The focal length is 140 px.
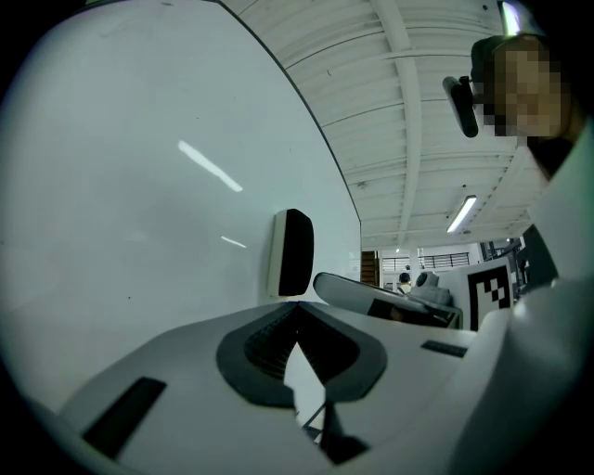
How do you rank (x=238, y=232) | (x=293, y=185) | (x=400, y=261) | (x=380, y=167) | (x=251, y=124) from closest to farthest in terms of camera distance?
(x=238, y=232) → (x=251, y=124) → (x=293, y=185) → (x=380, y=167) → (x=400, y=261)

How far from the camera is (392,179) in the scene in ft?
5.996

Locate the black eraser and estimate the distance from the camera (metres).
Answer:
(291,250), 0.168 metres

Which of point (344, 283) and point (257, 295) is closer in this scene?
point (344, 283)

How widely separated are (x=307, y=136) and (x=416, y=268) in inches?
203.66

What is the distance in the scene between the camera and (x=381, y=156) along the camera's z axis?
5.004 ft

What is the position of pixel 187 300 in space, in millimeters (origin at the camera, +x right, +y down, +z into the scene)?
(-89, 52, 90)

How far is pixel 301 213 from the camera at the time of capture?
0.612 ft

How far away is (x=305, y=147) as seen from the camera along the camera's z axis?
0.298 metres

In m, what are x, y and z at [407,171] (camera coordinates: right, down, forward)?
(1.559, -0.925, 1.576)

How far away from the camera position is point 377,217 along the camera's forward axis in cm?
280.0

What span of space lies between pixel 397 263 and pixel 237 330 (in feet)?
17.731

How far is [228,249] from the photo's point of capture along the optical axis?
0.129m

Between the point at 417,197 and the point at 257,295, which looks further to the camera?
the point at 417,197

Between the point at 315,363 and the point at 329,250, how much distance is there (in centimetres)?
29.3

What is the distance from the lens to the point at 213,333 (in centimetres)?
5.6

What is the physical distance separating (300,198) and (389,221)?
130.19 inches

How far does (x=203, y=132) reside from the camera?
107 millimetres
